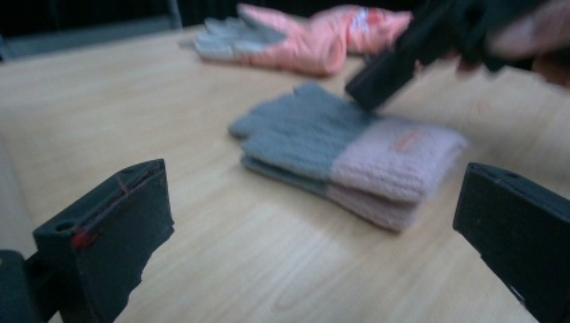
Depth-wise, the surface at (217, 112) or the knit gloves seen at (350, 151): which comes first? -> The knit gloves seen at (350, 151) is closer to the camera.
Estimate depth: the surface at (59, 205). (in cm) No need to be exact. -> Estimated at 18 cm.
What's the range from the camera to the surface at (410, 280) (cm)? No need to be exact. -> The surface at (410, 280) sits about 14 cm away.
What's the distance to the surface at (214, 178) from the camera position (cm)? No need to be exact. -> Depth: 20 cm.
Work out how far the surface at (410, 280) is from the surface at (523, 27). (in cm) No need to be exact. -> Roughly 13 cm.
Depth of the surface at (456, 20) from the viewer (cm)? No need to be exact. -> 13 cm from the camera.
